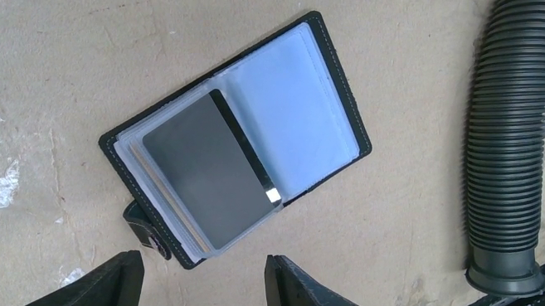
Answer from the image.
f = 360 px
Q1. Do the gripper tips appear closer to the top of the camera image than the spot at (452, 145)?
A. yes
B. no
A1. B

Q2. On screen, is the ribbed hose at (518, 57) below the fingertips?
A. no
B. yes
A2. A

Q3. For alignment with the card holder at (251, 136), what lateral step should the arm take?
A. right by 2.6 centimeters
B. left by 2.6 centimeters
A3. A

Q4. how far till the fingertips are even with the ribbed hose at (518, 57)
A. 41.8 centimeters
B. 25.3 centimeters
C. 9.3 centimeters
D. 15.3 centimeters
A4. D

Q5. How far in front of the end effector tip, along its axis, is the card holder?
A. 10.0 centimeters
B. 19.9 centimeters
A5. A

